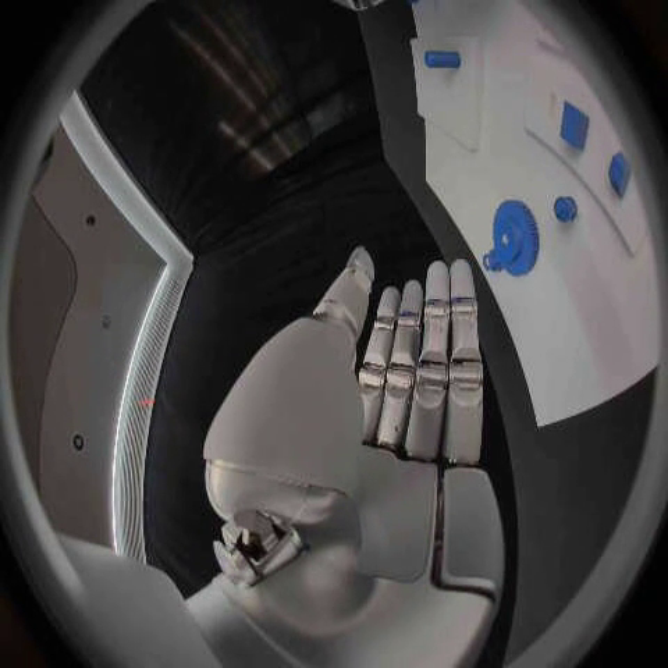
Is the camera more than 10 centimetres away from pixel (469,213)? Write 1 for yes and 0 for no. Answer: 1
Estimate how far from the lens pixel (447,205) is. In centimetres, please. Answer: 28.1 centimetres
For this image, is pixel (333,191) less than 200 centimetres away from the camera? Write 1 for yes and 0 for no. Answer: 1
I'm checking: pixel (473,162) further than 10 centimetres from the camera? Write 1 for yes and 0 for no. Answer: 1
